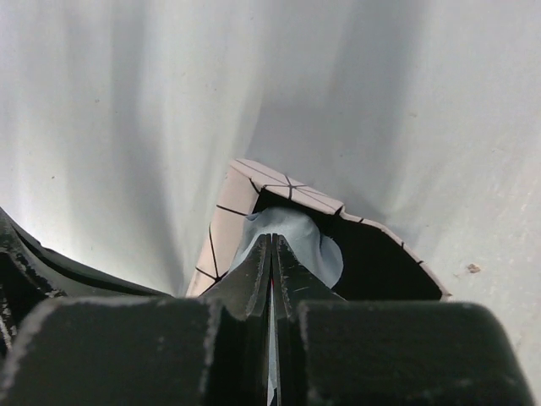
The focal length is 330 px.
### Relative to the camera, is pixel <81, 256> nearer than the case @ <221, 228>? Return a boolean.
false

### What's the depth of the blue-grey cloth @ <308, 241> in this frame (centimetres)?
Somewhere near 14.0 centimetres.

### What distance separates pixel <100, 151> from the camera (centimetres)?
Depth: 20.5 centimetres.

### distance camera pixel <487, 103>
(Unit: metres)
About 0.120 metres.

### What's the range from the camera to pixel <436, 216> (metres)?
Approximately 0.136 metres.

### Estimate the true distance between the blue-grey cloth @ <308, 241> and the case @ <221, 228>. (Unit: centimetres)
3.8 centimetres or so.

